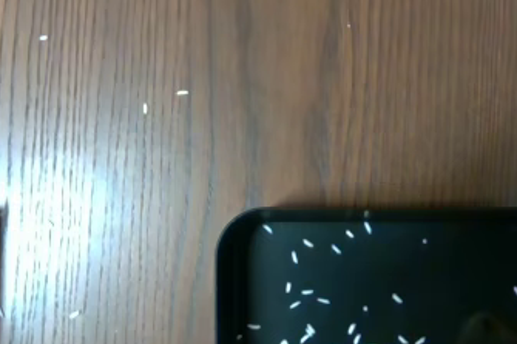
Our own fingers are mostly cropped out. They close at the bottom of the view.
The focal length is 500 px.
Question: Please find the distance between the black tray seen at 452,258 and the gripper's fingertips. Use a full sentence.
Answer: The separation between the fingertips and the black tray seen at 452,258 measures 23.3 cm.

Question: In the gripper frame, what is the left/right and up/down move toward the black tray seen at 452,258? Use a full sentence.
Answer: The sideways and vertical offset from the gripper's axis to the black tray seen at 452,258 is 13.2 cm to the right and 10.2 cm down.

